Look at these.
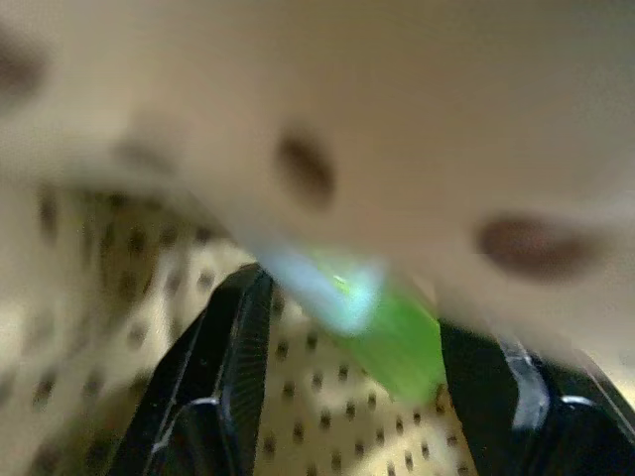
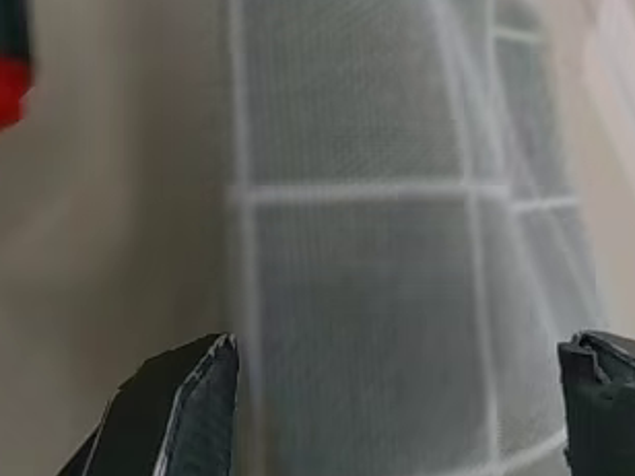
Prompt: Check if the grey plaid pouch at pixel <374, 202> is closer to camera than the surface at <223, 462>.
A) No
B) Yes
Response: A

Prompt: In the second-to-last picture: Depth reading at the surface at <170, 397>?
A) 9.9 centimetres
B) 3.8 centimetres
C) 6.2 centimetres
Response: C

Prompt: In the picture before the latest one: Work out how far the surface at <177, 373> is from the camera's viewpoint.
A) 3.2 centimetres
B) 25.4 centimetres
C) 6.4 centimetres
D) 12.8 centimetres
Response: C

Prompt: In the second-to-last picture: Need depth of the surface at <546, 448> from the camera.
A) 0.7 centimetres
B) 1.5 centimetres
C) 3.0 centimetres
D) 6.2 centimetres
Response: D

